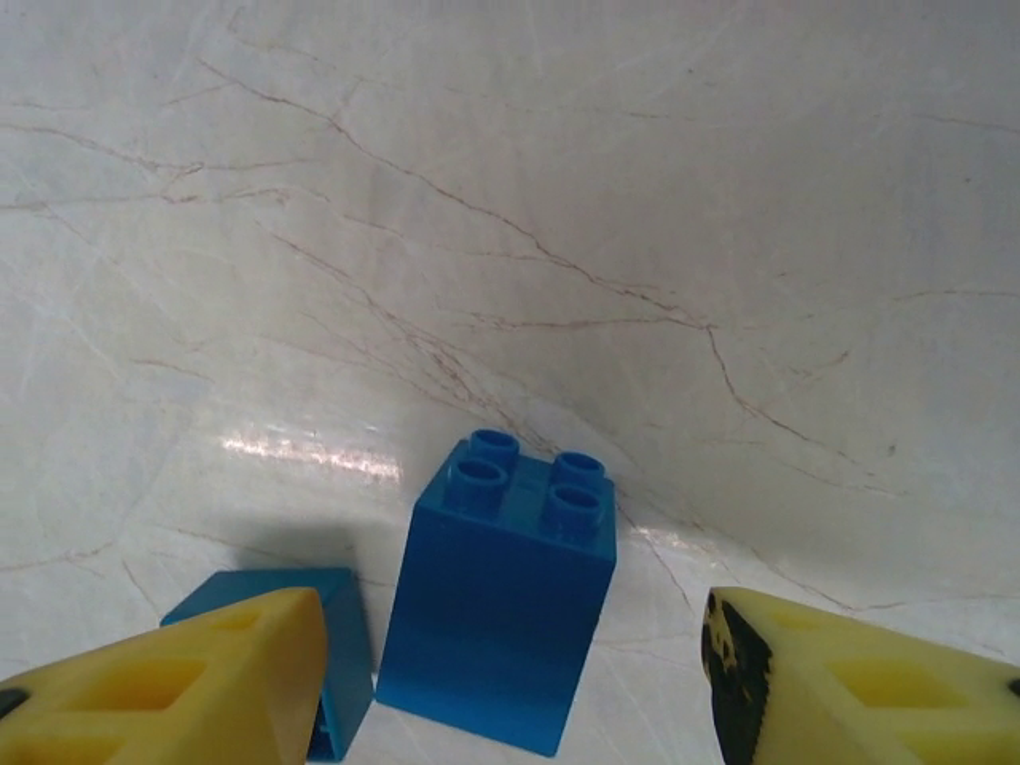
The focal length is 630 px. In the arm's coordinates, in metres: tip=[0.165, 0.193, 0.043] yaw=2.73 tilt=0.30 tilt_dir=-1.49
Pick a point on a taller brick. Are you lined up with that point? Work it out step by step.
Taller brick: pixel (502, 615)
Going straight down, the gripper lands at: (514, 611)
Offset right in the image ≈ -0.002 m
Offset up in the image ≈ -0.001 m
Image right, in the arm's axes = (cos(yaw), sin(yaw)) = (cos(2.73), sin(2.73)) = (-0.916, 0.400)
Image up, in the arm's axes = (-sin(yaw), cos(yaw)) = (-0.400, -0.916)
Move = offset right × image right + offset up × image up = -0.002 × (-0.916, 0.400) + (-0.001) × (-0.400, -0.916) = (0.002, 0.000) m
Target = tip + move = (0.165, 0.193) + (0.002, 0.000) = (0.167, 0.193) m
Length of the move = √(0.002² + 0.000²) = 0.002 m
Lined up (within 0.02 m)? 0.002 < 0.02, so yes
